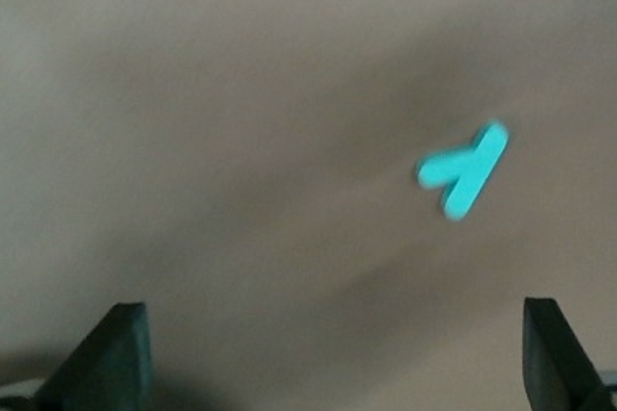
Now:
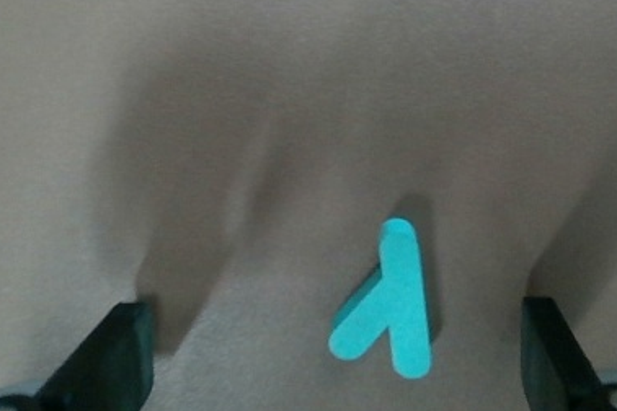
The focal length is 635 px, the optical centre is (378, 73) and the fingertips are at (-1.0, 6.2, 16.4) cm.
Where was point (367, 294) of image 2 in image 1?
[458, 155]
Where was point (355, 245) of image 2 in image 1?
[460, 128]
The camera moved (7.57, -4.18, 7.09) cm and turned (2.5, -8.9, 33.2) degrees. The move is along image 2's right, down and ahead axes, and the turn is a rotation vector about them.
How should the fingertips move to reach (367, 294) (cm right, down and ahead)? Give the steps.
Match in image 1: (458, 155)
Lens distortion: small
With the camera's turn undone = (458, 155) rotated by (-2.5, 8.9, -33.2) degrees = (598, 97)
Parallax in x = 598 - 367 = 231 px
Pixels from centre = 598 - 378 = 220 px
Depth = (focal length * move right - pixels from centre * move ahead) / parallax = (635 * 7.57 - 220 * 7.09) / 231 = (4806.95 - 1559.8) / 231 = 3247.15 / 231 = 14.1 cm
Right of the camera = (x - centre x) * depth / focal length = (367 - 378) * 14.1 / 635 = -0.2 cm
Down from the camera = (y - centre y) * depth / focal length = (294 - 73) * 14.1 / 635 = 4.9 cm
From the fingertips = (right, down, depth) - fingertips = (-0.2, 4.9, 14.1) - (-1.0, 6.2, 16.4) = (0.8, -1.3, -2.3) cm
Between the fingers? maybe
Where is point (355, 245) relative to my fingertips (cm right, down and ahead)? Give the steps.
Match in image 1: (460, 128)
Lens distortion: small
With the camera's turn undone = (460, 128) rotated by (-2.5, 8.9, -33.2) degrees = (584, 72)
Parallax in x = 584 - 355 = 229 px
Pixels from centre = 584 - 378 = 206 px
Depth = (focal length * move right - pixels from centre * move ahead) / parallax = (635 * 7.57 - 206 * 7.09) / 229 = (4806.95 - 1460.54) / 229 = 3346.41 / 229 = 14.6 cm
Right of the camera = (x - centre x) * depth / focal length = (355 - 378) * 14.6 / 635 = -0.5 cm
Down from the camera = (y - centre y) * depth / focal length = (245 - 73) * 14.6 / 635 = 4.0 cm
From the fingertips = (right, down, depth) - fingertips = (-0.5, 4.0, 14.6) - (-1.0, 6.2, 16.4) = (0.5, -2.2, -1.8) cm
Between the fingers? no
